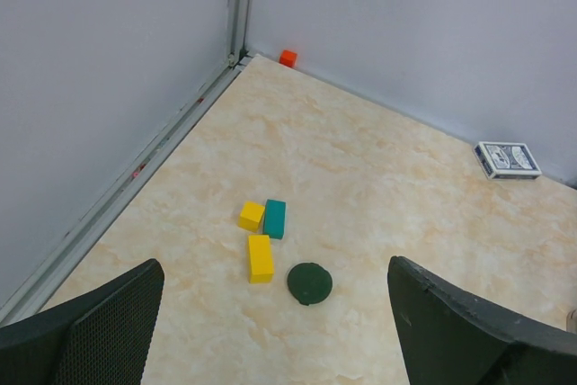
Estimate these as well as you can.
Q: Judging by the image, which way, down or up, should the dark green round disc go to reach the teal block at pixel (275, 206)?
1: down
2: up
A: 2
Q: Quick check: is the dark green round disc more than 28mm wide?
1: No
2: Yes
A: 2
